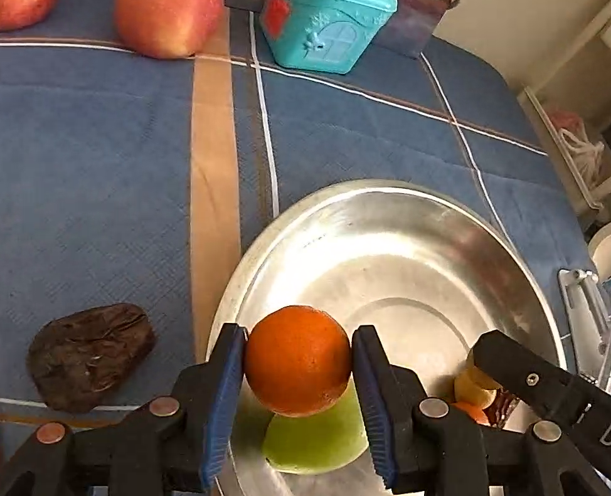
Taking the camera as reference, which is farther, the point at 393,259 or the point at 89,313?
the point at 393,259

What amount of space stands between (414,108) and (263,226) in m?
0.203

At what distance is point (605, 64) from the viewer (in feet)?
1.424

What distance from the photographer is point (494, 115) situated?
0.389 meters

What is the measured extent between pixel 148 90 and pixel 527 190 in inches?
13.96

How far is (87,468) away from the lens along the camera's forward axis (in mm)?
63

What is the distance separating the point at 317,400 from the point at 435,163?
0.769ft

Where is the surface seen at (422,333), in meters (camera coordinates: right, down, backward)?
(0.069, 0.051, -0.217)

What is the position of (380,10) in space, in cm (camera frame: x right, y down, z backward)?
(5.5, -16.8, -23.3)

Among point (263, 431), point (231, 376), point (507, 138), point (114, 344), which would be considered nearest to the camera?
point (231, 376)

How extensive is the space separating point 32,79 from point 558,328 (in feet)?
1.430

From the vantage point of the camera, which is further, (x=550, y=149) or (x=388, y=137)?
(x=550, y=149)

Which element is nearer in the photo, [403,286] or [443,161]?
[403,286]

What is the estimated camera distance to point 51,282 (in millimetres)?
144

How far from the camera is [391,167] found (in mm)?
262

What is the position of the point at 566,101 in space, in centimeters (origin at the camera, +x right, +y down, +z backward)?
(44.3, -24.0, -50.6)

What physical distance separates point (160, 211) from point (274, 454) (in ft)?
0.403

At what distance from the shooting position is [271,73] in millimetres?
257

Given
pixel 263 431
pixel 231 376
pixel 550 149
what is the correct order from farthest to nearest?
pixel 550 149 → pixel 263 431 → pixel 231 376

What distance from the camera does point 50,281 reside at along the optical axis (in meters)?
0.144

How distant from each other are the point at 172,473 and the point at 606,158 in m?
0.763

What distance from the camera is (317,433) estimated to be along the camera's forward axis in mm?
136

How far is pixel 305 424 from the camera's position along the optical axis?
0.450 ft
